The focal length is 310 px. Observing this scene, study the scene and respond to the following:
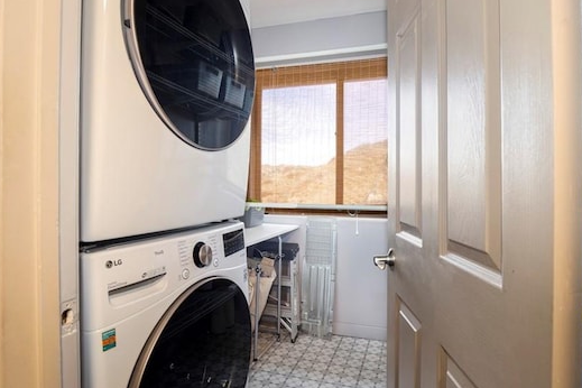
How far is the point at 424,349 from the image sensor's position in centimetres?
77

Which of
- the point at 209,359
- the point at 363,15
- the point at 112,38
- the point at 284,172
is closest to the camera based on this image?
the point at 112,38

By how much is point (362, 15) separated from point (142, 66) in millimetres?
2186

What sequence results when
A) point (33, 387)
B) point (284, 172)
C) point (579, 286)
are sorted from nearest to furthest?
point (579, 286)
point (33, 387)
point (284, 172)

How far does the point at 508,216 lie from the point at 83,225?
2.49 feet

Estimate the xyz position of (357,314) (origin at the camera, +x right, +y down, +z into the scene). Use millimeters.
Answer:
(528, 946, 2492)

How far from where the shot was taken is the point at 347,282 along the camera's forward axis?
2.52 m

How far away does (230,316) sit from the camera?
105cm

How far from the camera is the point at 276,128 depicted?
2.79m

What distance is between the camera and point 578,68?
1.15ft

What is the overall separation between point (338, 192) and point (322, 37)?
4.17 feet

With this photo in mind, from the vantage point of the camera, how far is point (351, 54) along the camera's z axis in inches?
99.9

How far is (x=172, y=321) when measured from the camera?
82cm

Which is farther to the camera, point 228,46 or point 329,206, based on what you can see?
point 329,206

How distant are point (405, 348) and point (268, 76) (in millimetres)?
2461

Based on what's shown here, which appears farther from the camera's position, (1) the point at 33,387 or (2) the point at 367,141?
(2) the point at 367,141

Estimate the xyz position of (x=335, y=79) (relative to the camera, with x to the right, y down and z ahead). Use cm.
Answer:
(39, -98, 262)

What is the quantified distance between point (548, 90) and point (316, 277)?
7.57 feet

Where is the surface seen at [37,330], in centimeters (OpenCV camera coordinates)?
(-39, 21, 51)

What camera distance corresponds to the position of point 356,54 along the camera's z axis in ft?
8.29

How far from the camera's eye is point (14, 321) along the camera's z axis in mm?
484

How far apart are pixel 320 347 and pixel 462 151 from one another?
215 centimetres
